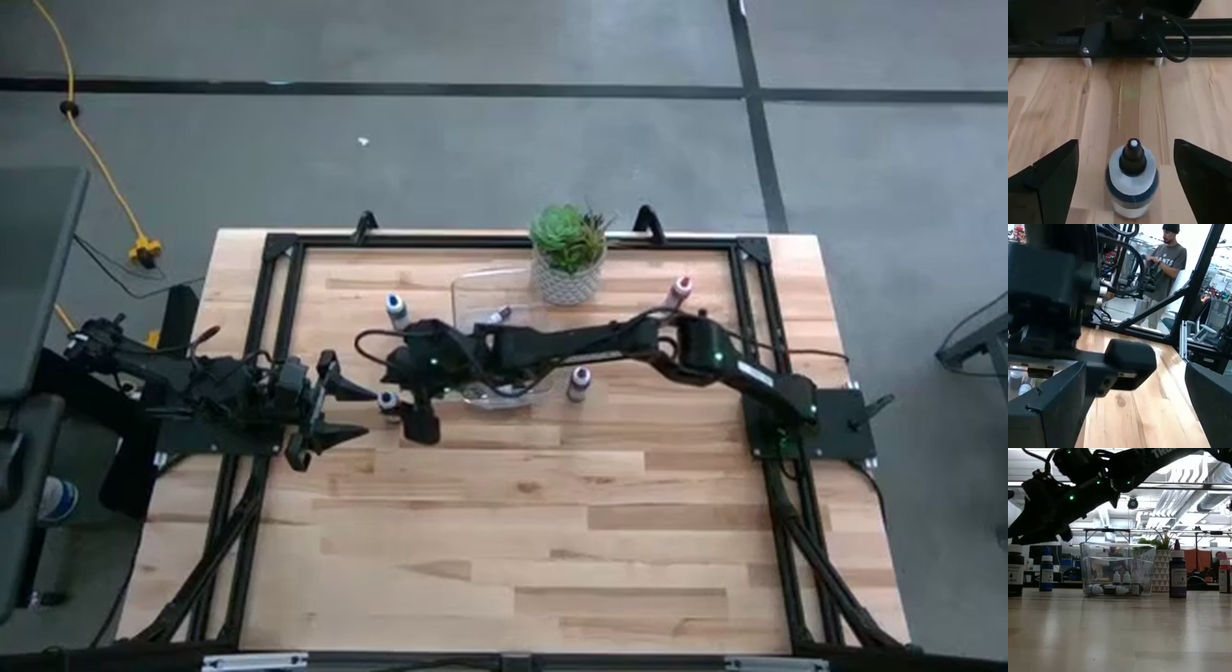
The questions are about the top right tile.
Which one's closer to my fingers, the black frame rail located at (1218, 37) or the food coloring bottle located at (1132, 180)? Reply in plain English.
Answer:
Go with the food coloring bottle.
